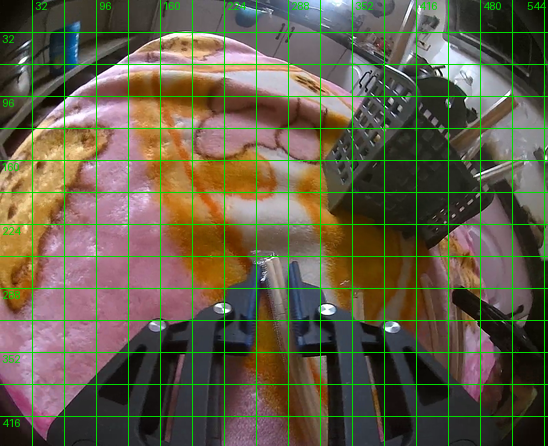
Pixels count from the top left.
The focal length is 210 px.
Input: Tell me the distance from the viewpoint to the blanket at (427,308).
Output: 16.0 cm
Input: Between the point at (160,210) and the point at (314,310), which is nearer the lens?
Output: the point at (314,310)
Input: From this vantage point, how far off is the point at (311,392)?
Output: 8.6 cm
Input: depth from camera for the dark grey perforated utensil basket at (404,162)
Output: 13.1 cm
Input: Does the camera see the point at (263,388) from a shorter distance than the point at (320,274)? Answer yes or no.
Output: yes
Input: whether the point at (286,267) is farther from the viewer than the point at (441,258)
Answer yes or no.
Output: no
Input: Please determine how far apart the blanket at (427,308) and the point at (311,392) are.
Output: 15.7 cm
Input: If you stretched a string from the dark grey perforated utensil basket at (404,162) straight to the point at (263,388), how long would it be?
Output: 17.1 cm
